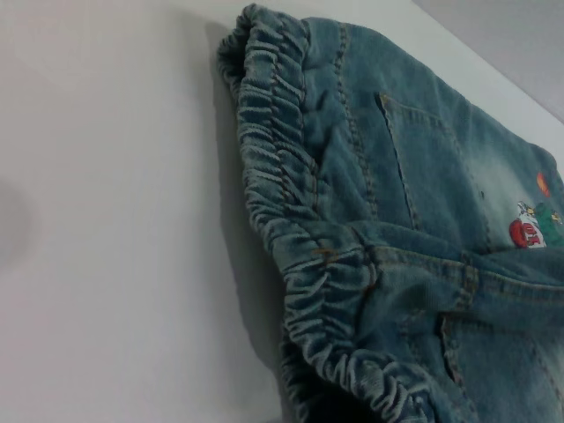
The nearer to the camera, of the spot at pixel (140, 158) and the spot at pixel (530, 60), is the spot at pixel (140, 158).
The straight-line distance between the spot at pixel (161, 117) and the spot at pixel (160, 168) is 2.6 cm.
A string stretched from the spot at pixel (249, 43) to the spot at pixel (140, 158) would measure 9.1 cm.
The actual distance between the spot at pixel (172, 128) and the spot at pixel (177, 176) is close to 2.4 cm.
The z-distance from the camera to the spot at pixel (160, 168) is 23.3 cm.
In this image, the depth of the spot at pixel (177, 176) is roughly 23.8 cm.
The spot at pixel (161, 117) lies at roughly 24.4 cm from the camera.
